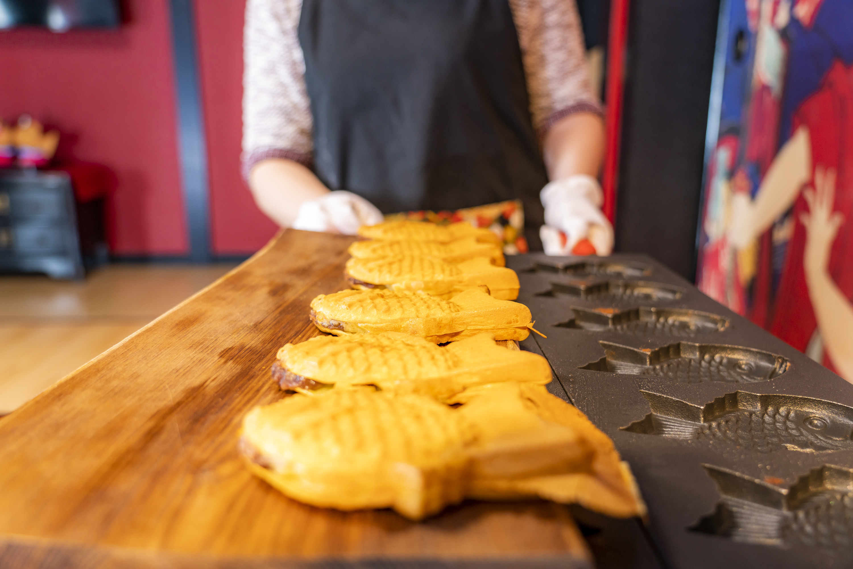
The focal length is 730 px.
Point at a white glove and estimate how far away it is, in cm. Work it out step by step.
Position in the image: (337, 213)
Opposite edges: (296, 217), (380, 211)
Size in the image = √((380 − 296)² + (217 − 211)²) = 84 px
Physical size ≈ 11.0 cm
Distance from the camera = focal length × physical size ÷ size in the image = 730 × 11.0 ÷ 84 = 95.6 cm
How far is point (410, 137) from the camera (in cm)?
106.8
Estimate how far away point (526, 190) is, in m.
1.11
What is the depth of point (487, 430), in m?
0.42
